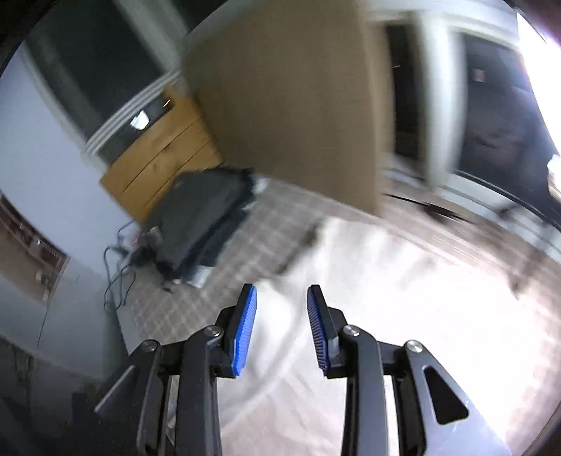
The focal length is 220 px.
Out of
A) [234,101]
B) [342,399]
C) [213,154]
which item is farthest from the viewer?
[213,154]

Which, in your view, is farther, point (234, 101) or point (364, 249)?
point (234, 101)

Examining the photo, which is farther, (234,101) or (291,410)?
(234,101)

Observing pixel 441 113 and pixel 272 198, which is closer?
pixel 441 113

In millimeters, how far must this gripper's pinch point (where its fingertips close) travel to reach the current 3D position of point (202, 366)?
77

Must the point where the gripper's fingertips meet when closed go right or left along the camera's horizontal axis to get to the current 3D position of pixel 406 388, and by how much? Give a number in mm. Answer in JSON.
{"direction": "right", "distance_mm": 41}

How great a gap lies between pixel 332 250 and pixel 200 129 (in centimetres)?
57.9

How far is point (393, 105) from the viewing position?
1.044ft

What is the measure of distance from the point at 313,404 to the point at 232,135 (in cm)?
65.9

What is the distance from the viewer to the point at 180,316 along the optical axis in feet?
1.36

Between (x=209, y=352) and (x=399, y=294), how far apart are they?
298mm

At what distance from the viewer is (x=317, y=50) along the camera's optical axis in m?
0.24

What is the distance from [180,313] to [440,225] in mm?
554

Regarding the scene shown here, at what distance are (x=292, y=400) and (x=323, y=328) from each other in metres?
0.26

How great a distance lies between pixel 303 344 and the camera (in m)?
0.29

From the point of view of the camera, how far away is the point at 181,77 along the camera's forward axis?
0.52 meters

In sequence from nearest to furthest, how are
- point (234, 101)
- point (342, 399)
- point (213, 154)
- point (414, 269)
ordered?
point (342, 399) < point (414, 269) < point (234, 101) < point (213, 154)

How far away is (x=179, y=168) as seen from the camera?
24.81 inches

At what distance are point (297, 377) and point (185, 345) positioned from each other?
0.883 feet

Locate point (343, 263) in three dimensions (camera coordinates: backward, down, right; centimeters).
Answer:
(-34.6, 4.9, 10.5)

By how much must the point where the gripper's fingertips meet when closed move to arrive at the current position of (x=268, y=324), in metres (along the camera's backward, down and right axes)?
(-0.205, 0.114, -0.022)

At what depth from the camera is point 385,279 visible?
30.3 centimetres

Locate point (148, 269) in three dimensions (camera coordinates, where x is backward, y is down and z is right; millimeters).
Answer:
(-556, 107, -399)

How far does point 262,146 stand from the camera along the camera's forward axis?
51.3cm

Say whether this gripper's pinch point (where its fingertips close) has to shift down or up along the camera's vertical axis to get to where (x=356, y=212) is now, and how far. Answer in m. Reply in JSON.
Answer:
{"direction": "up", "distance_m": 0.079}

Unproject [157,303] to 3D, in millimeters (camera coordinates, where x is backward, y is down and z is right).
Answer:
(-467, 178, -316)

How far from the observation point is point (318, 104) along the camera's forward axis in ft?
1.05
